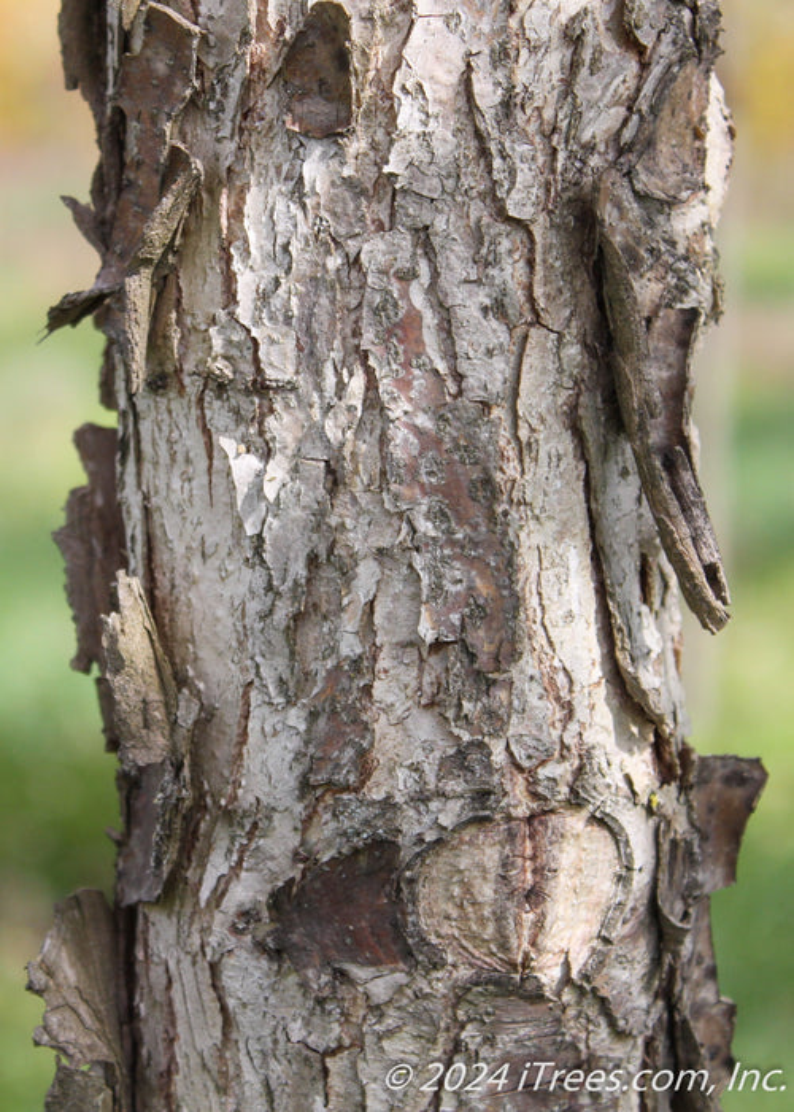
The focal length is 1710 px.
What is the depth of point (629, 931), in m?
0.338
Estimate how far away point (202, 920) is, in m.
0.336
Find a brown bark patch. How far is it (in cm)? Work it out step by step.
Location: (92, 542)
Edges: (86, 669), (96, 424)
Apparent span = √((96 − 86)² + (669 − 424)²) = 245 px
Real span ≈ 5.3 cm
Depth = focal length × real span ÷ apparent span = 1710 × 5.3 ÷ 245 = 37.0 cm
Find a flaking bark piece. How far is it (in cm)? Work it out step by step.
Location: (658, 386)
Edges: (616, 173), (705, 628)
Apparent span = √((705 − 616)² + (628 − 173)²) = 464 px
Real span ≈ 8.8 cm
Depth = focal length × real span ÷ apparent span = 1710 × 8.8 ÷ 464 = 32.4 cm
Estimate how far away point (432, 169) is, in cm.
31.3
